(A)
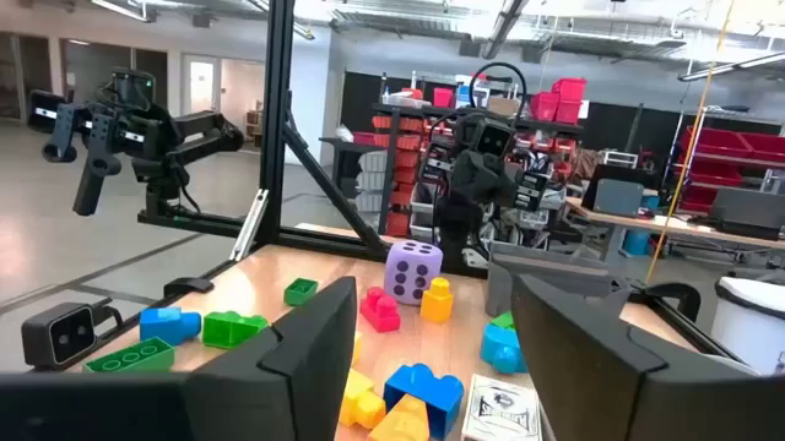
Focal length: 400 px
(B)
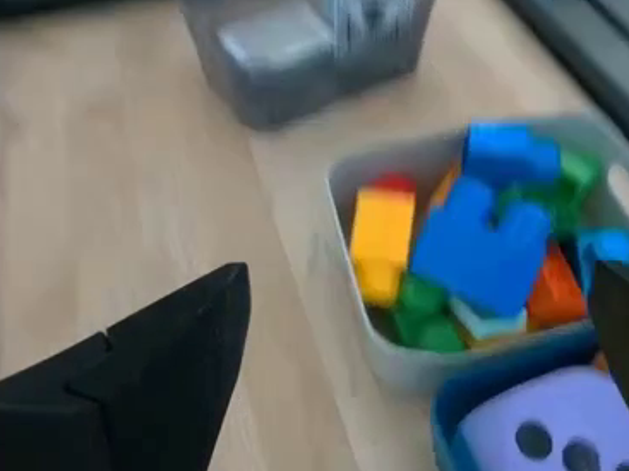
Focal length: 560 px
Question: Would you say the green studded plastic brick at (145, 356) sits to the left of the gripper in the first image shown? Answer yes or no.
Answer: Yes.

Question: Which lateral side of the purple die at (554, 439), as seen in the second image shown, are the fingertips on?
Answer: Left.

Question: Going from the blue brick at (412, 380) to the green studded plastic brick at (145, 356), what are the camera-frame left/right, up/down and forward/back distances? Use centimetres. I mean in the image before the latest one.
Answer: Left: 24.8 cm; up: 2.2 cm; back: 0.3 cm.

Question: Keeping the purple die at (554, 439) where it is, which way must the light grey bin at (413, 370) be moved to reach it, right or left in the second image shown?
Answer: Right.

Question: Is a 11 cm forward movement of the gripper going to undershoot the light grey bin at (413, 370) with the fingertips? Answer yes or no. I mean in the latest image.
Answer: Yes.

